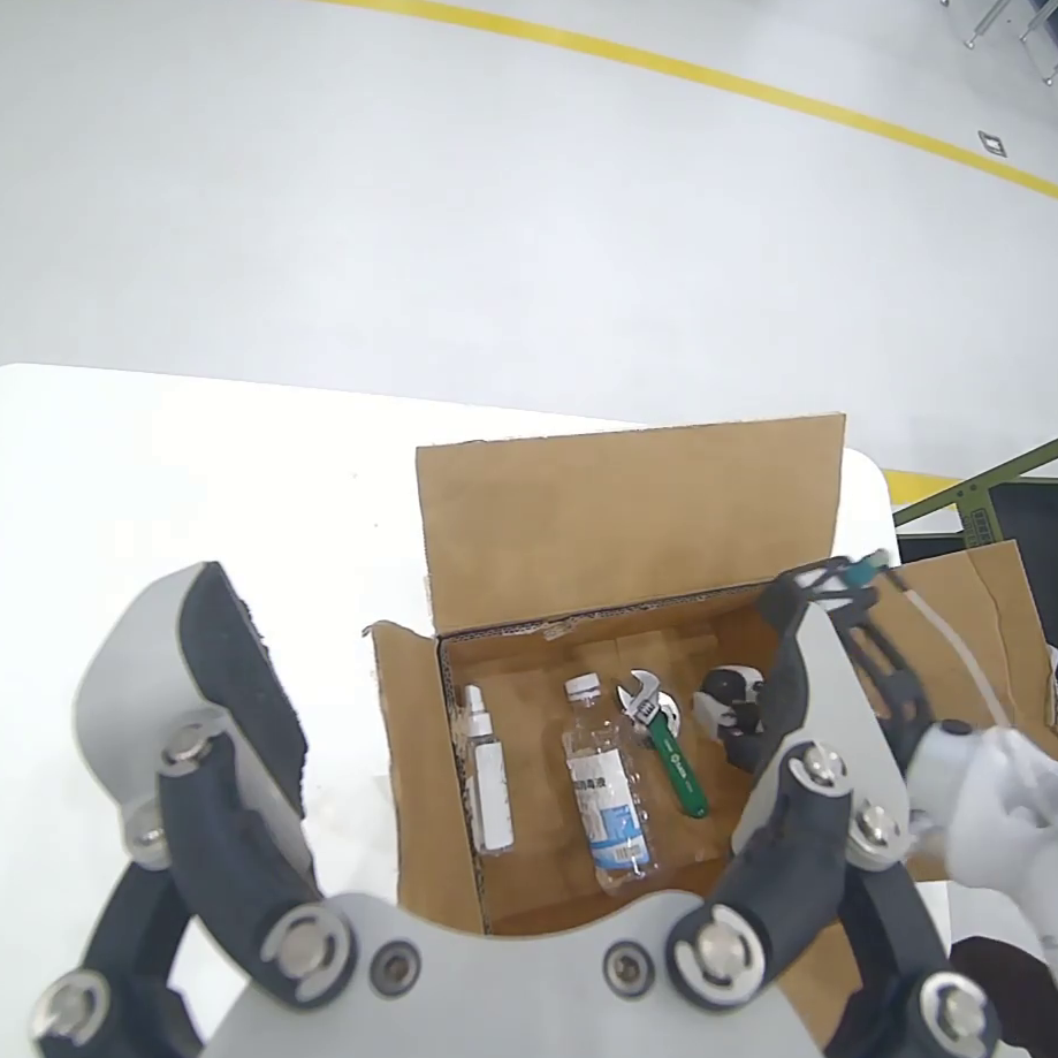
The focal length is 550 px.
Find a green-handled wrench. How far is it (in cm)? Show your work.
Location: (648, 708)
Opposite edges: (639, 689), (708, 806)
Span in the image = √((708 - 639)² + (806 - 689)²) = 136 px
Actual span ≈ 12.2 cm
Distance = focal length · actual span / span in the image = 550 · 12.2 / 136 = 49.3 cm
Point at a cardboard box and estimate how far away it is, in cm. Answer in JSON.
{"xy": [613, 552], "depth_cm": 36.5}
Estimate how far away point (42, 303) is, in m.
1.12
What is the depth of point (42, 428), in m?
0.49
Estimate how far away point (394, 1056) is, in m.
0.05
